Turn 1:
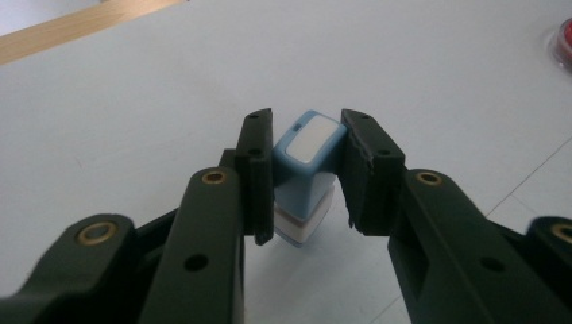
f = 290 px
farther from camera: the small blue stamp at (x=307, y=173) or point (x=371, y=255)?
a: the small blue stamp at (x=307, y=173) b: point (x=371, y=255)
b
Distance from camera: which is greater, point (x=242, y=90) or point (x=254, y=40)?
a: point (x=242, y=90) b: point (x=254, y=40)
b
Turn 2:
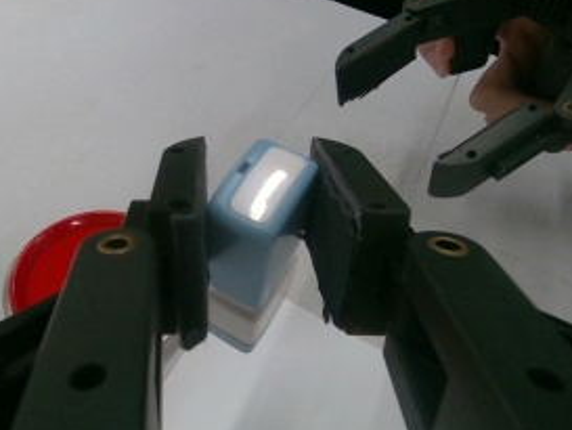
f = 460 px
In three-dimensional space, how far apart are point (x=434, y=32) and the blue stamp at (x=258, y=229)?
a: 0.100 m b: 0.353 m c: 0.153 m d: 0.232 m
c
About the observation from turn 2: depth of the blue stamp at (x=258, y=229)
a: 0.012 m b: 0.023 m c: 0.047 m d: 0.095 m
d
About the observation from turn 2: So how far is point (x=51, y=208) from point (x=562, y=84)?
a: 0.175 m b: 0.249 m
b
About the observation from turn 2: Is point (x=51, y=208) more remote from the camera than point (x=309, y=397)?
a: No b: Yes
b
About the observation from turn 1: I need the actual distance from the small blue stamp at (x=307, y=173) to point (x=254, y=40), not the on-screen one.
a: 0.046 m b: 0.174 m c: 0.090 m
b
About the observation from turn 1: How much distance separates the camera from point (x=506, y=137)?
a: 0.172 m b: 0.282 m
a
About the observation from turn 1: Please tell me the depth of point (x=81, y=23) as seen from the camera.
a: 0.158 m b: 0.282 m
b
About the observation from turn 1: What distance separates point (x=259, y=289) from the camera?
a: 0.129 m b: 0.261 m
a
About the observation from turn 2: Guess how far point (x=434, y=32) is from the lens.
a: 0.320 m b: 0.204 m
b
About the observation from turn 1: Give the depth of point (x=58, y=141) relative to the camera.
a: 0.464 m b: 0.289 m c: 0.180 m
c
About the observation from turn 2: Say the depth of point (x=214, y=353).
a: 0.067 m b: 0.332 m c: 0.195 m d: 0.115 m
c
